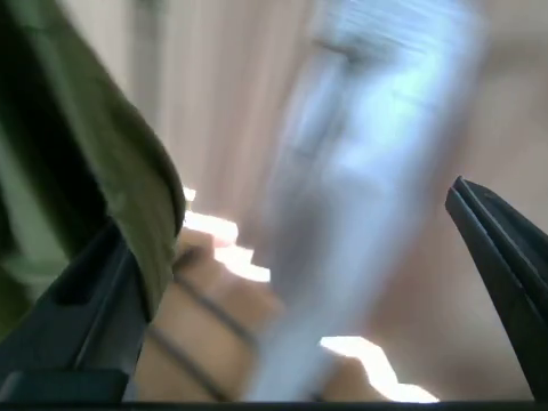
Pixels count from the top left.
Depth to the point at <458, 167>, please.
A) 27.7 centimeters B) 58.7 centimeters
B)
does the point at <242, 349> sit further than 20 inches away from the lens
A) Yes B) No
A)
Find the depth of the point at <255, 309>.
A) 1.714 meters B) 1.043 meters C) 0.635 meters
B)
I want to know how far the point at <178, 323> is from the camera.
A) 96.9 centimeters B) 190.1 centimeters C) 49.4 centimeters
A)
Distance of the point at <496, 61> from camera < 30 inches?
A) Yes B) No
A)
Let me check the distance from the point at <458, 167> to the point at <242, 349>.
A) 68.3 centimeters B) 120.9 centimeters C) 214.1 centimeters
A)
